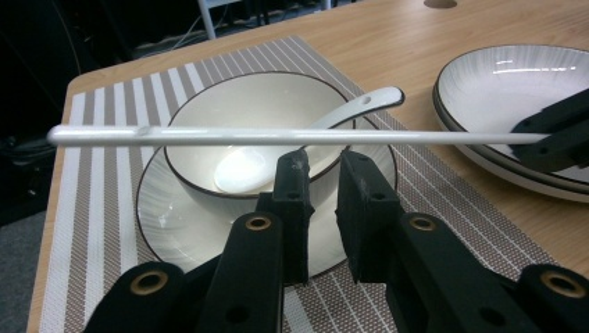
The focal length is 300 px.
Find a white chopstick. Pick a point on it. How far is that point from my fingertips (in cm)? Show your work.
Where the fingertips would meet: pixel (320, 187), depth: about 11.4 cm
White chopstick: pixel (278, 136), depth: about 11.2 cm
Forward = object depth - fingertip depth = 11.2 - 11.4 = -0.2 cm
Right of the fingertips: about -1.6 cm
Down from the fingertips: about -1.9 cm
Straight-line distance = sqrt(forward^2 + right^2 + down^2) = sqrt((-0.2)^2 + (-1.6)^2 + (-1.9)^2) = 2.5 cm
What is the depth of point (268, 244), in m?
0.063
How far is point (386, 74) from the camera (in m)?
0.344
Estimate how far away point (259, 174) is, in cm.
21.1
